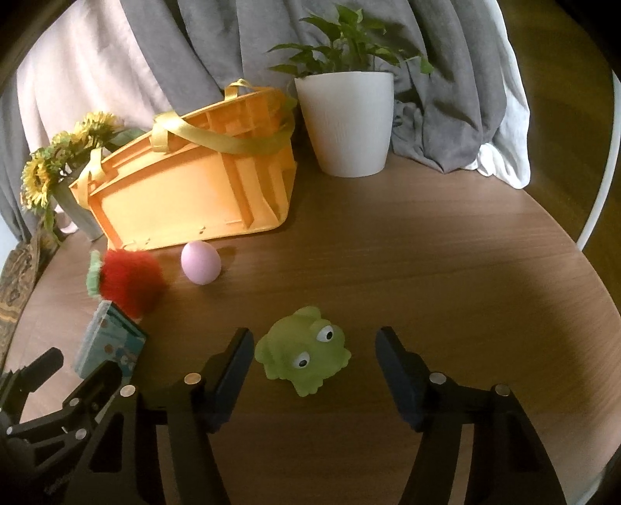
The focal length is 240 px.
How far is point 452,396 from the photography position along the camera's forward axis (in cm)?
6.2

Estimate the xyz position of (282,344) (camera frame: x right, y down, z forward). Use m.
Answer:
(-0.017, 0.042, 0.126)

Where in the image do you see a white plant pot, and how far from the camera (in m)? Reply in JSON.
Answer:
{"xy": [347, 121], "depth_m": 0.258}

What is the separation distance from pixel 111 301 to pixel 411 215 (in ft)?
0.993

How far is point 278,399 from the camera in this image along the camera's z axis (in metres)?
0.133

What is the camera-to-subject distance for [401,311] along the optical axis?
0.167 m

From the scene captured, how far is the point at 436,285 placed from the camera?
0.582ft

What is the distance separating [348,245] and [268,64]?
34.5cm

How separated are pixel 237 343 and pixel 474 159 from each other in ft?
1.336

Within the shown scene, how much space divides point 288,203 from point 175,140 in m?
0.141

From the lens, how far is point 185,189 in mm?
212

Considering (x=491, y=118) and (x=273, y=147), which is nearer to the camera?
(x=273, y=147)

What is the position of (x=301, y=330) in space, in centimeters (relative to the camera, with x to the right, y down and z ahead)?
(-0.7, 3.4, 12.4)

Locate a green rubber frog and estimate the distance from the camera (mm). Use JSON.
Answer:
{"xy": [307, 350], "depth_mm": 110}

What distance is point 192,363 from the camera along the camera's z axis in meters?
0.155

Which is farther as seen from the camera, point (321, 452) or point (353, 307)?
point (353, 307)

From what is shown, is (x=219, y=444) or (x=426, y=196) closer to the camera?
(x=219, y=444)

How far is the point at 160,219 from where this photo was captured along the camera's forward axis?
0.787ft

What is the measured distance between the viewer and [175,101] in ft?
1.249
